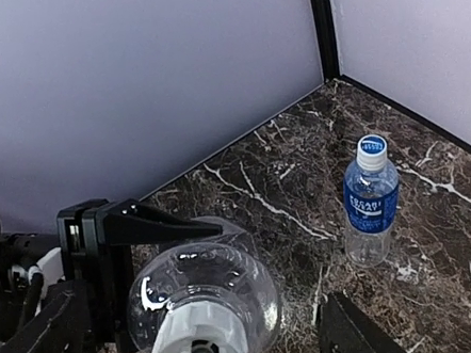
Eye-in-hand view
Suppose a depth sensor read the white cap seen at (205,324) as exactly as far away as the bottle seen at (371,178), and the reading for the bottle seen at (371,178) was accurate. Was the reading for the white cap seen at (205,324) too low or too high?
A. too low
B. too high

B

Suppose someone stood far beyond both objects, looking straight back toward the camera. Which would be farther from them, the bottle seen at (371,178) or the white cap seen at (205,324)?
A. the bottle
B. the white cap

B

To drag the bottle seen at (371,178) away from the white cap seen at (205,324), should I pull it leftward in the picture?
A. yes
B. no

B

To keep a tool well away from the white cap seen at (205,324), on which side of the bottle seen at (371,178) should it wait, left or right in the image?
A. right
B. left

A

